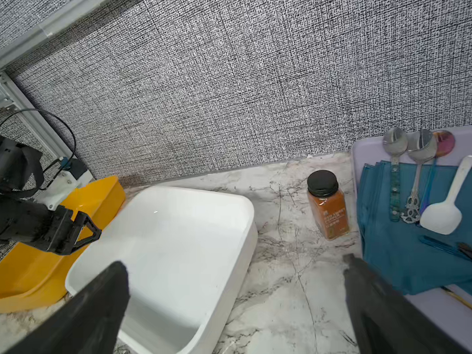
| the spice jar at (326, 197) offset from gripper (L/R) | 13.3 centimeters right |
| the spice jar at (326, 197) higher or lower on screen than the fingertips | higher |
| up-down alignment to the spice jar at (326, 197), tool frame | 12.1 centimeters down |
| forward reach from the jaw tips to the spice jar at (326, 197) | 20.4 centimeters |
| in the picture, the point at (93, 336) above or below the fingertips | below |
